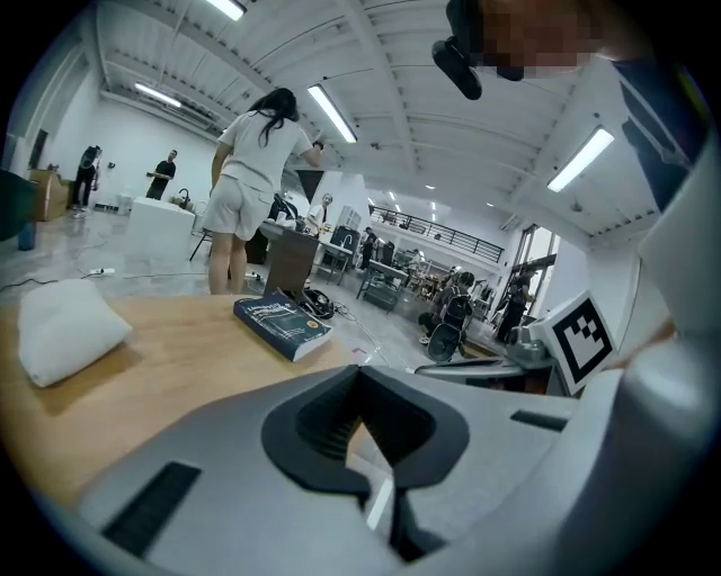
How much more distant from the viewpoint is the spot at pixel (x=436, y=165) than the spot at pixel (x=294, y=263)?
(A) 5.5 ft
(B) 2.4 ft
(C) 8.4 ft
(D) 3.6 ft
(D)
camera to the spot at pixel (x=363, y=163) distance pls
(A) 21.8 ft
(B) 5.6 ft
(C) 43.0 ft
(D) 11.0 ft
(D)
Depth estimate for the spot at pixel (x=401, y=136), please.
(A) 3.7 ft
(B) 6.6 ft
(B)
